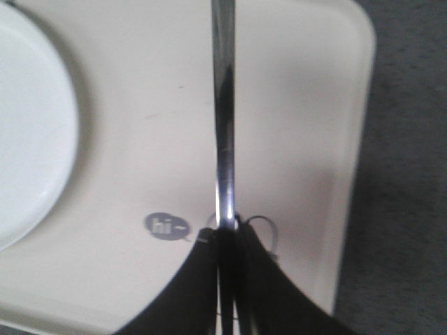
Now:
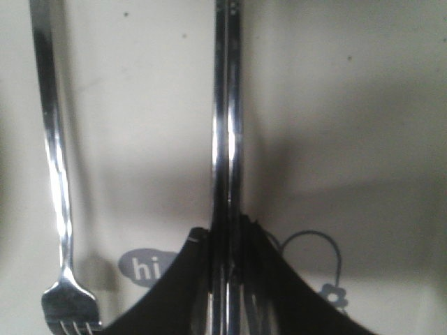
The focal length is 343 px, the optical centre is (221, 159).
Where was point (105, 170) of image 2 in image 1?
[153, 162]
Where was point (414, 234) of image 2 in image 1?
[315, 226]
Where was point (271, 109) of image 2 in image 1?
[251, 145]
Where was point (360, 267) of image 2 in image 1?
[285, 242]
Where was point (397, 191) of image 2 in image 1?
[308, 200]
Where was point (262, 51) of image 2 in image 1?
[251, 116]
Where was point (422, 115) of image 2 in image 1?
[323, 162]
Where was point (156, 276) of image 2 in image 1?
[165, 232]
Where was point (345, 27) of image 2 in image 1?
[291, 114]
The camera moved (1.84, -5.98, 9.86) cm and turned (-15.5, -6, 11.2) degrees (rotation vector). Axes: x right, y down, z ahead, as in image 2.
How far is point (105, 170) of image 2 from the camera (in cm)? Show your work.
Same point in image 1: (153, 162)
Lens distortion: small
With the camera's turn undone = (153, 162) rotated by (15.5, 6, -11.2) degrees = (181, 78)
Parallax in y = 78 - 170 = -92 px
Pixels from centre = 78 - 159 = -81 px
Depth = (focal length · move down - pixels from centre · move ahead) / parallax = (343 · (-5.98) - (-81) · 9.86) / (-92) = (-2051.14 - (-798.66)) / (-92) = -1252.48 / (-92) = 13.6 cm
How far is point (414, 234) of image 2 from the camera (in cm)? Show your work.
Same point in image 1: (315, 226)
Lens distortion: small
With the camera's turn undone = (315, 226) rotated by (15.5, 6, -11.2) degrees = (356, 110)
Parallax in y = 110 - 234 = -124 px
Pixels from centre = 110 - 159 = -49 px
Depth = (focal length · move down - pixels from centre · move ahead) / parallax = (343 · (-5.98) - (-49) · 9.86) / (-124) = (-2051.14 - (-483.14)) / (-124) = -1568 / (-124) = 12.6 cm
